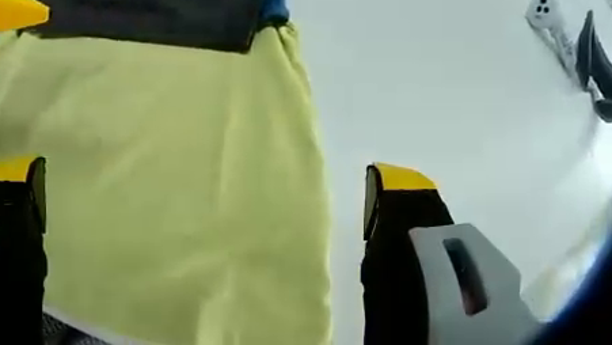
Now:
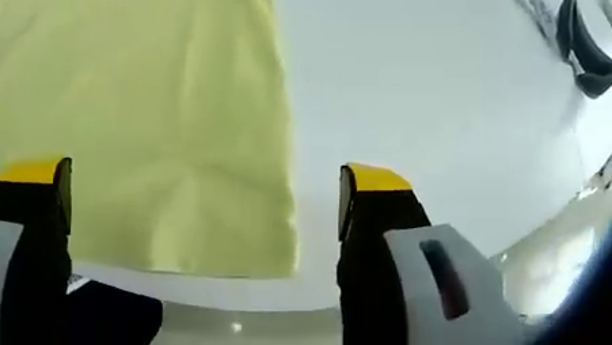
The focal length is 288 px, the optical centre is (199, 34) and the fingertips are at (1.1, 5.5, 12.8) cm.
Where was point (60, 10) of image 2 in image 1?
[85, 83]
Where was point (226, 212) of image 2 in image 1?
[266, 296]
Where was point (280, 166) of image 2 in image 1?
[317, 249]
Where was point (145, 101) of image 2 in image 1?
[182, 192]
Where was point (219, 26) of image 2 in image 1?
[253, 107]
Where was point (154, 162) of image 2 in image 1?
[194, 253]
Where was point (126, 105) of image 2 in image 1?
[163, 196]
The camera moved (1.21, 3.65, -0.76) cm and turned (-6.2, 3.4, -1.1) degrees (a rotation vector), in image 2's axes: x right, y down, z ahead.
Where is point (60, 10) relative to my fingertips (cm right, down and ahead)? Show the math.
Match in image 1: (85, 83)
Lens distortion: too large to triangulate
Depth ≈ 23.5 cm
Right of the camera ≈ -12.4 cm
Down from the camera ≈ -2.2 cm
Offset = (right, down, depth) - fingertips = (-12.4, -2.2, 23.5) - (1.1, 5.5, 12.8) = (-13.5, -7.7, 10.7) cm
Between the fingers? no
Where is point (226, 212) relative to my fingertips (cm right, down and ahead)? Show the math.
Match in image 1: (266, 296)
Lens distortion: too large to triangulate
Depth ≈ 12.4 cm
Right of the camera ≈ 1.4 cm
Down from the camera ≈ 9.0 cm
Offset = (right, down, depth) - fingertips = (1.4, 9.0, 12.4) - (1.1, 5.5, 12.8) = (0.3, 3.5, -0.4) cm
Between the fingers? no
